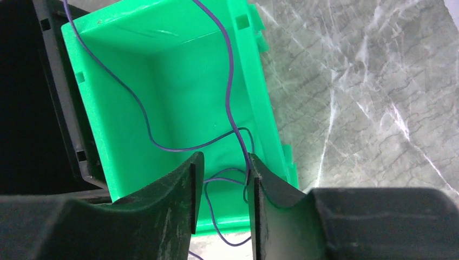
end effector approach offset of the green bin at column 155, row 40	3.5 in
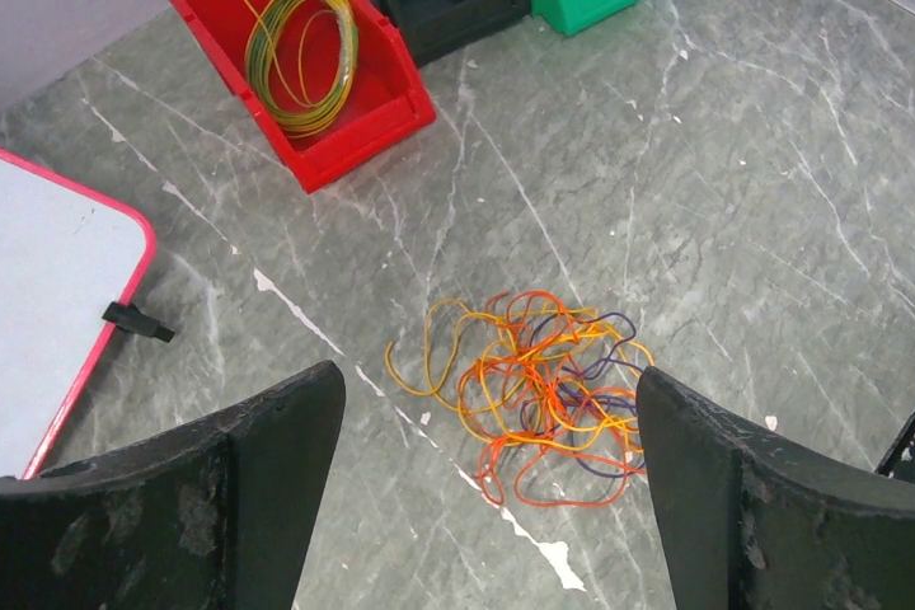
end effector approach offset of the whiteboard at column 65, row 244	6.5 in
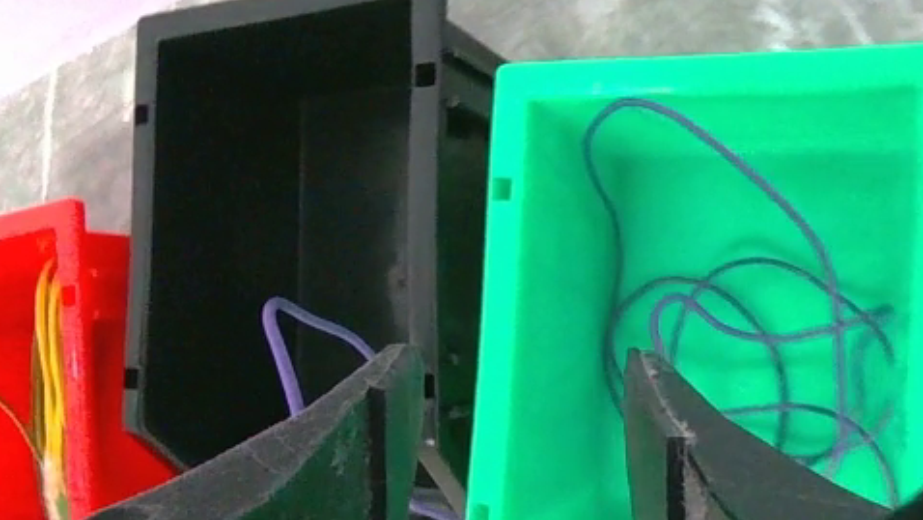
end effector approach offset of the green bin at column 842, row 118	3.7 in
